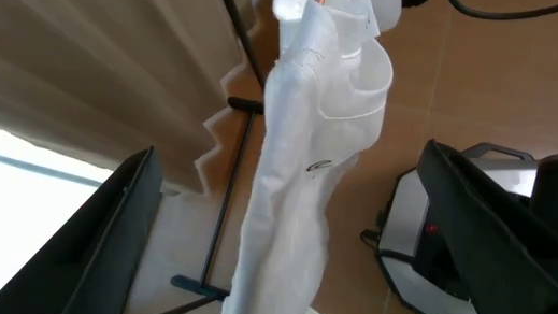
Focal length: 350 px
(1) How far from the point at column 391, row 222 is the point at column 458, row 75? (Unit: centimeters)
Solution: 70.3cm.
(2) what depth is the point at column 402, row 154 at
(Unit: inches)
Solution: 53.1in.
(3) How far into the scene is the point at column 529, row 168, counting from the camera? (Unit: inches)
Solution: 40.7in.
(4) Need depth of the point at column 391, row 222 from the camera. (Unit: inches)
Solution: 41.9in.
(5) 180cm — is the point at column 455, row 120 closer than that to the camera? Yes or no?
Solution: Yes.
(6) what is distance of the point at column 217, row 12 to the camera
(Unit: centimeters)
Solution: 122.8cm.
